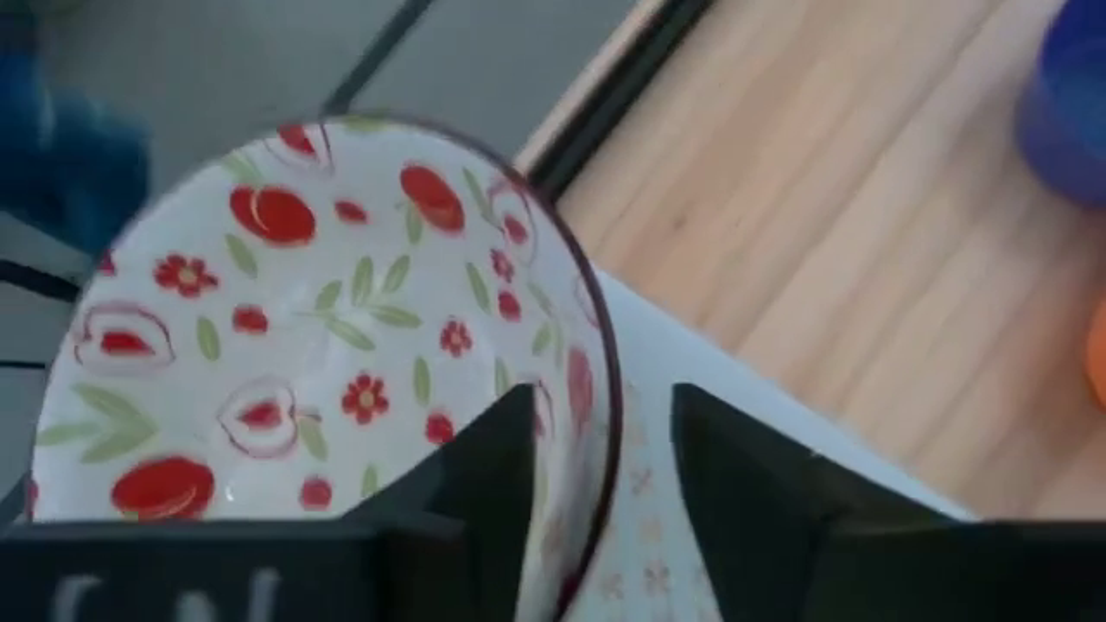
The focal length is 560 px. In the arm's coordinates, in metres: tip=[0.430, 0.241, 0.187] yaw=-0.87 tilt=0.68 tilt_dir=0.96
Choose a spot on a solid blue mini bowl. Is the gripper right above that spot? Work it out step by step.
Solid blue mini bowl: at (1046, 121)
Going straight down, the gripper lands at: (626, 431)
Offset right in the image ≈ 0.187 m
Offset up in the image ≈ 0.144 m
Image right, in the arm's axes = (cos(yaw), sin(yaw)) = (cos(-0.87), sin(-0.87)) = (0.645, -0.764)
Image up, in the arm's axes = (-sin(yaw), cos(yaw)) = (0.764, 0.645)
Move = offset right × image right + offset up × image up = 0.187 × (0.645, -0.764) + 0.144 × (0.764, 0.645) = (0.231, -0.050) m
Goal = tip + move = (0.430, 0.241) + (0.231, -0.050) = (0.661, 0.191) m
Length of the move = √(0.231² + (-0.050)²) = 0.236 m
Lined up (within 0.02 m)? 0.236 ≥ 0.02, so no
